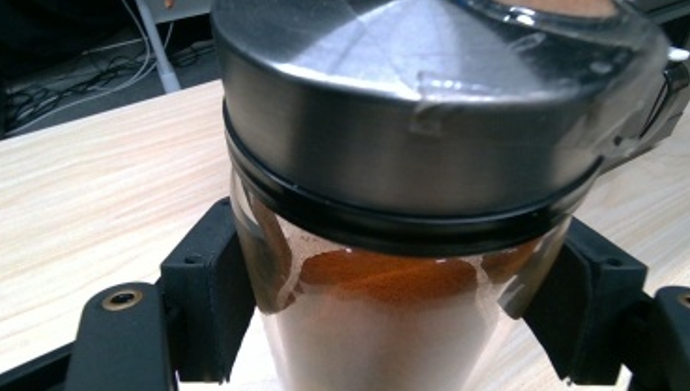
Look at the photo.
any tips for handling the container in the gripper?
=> keep it upright and grip gently
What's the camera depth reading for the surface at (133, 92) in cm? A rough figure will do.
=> 175 centimetres.
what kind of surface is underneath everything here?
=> a light wood-grain tabletop
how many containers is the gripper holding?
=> just one
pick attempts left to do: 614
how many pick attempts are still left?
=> there are 614 pick attempts left.
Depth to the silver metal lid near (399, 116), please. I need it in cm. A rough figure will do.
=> 4 centimetres.
